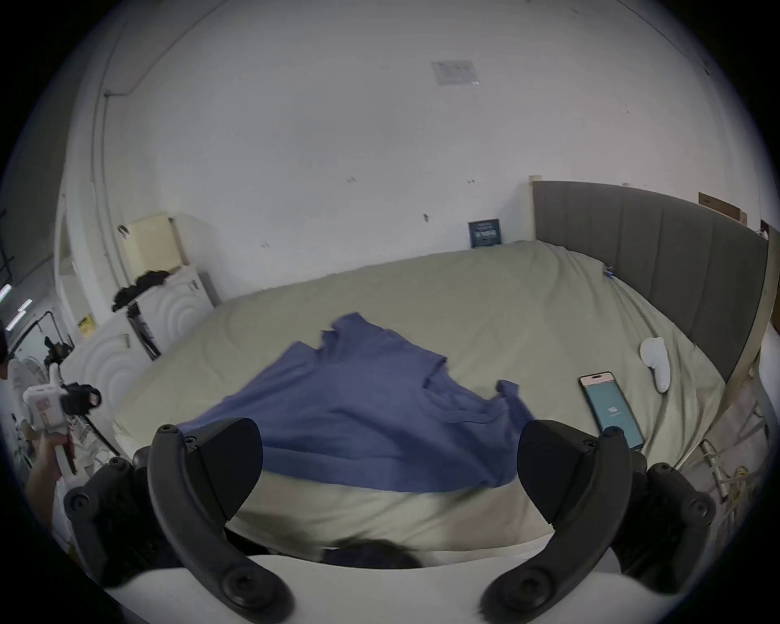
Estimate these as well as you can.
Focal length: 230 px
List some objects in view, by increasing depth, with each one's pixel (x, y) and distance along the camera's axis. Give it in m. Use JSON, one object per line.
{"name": "blue shirt", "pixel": [370, 407], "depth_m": 0.379}
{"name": "small dark blue box", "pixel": [487, 232], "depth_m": 1.143}

